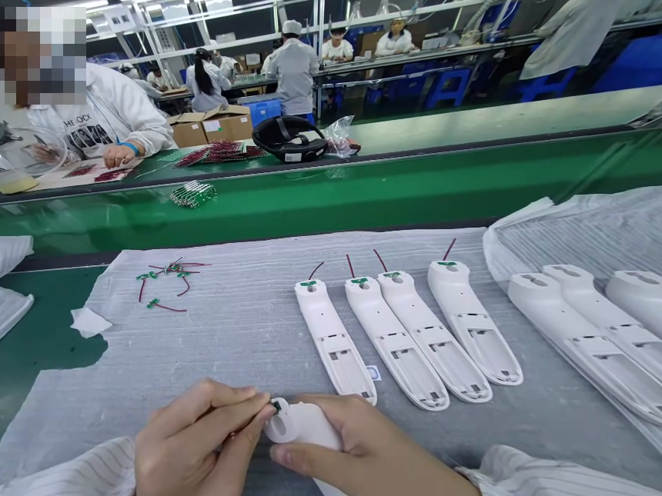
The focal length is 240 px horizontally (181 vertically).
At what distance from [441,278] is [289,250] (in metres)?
0.179

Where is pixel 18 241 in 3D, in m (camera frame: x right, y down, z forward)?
(-0.508, -0.011, 0.268)

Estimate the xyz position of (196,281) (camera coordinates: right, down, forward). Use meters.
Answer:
(-0.180, 0.063, 0.299)

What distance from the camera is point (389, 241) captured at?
376mm

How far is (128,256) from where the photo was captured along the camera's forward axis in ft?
0.998

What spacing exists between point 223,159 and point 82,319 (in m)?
0.603

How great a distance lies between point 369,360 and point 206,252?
0.265 m

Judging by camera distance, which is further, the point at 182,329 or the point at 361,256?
the point at 361,256

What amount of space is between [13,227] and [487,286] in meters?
1.336

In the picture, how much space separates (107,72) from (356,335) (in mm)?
1088

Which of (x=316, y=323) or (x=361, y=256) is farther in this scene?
(x=361, y=256)

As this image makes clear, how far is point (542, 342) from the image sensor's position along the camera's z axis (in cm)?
29.7

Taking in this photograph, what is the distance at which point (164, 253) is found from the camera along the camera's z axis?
0.324 metres

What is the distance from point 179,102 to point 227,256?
13.223 ft

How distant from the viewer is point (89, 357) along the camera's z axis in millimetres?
208

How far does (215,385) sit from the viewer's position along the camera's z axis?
0.139 metres

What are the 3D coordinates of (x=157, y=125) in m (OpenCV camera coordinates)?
(-0.587, -0.575, 0.684)

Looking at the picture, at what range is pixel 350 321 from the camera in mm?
286

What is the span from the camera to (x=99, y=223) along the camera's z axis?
2.102 ft

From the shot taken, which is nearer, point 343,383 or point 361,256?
point 343,383

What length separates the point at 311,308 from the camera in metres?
0.273
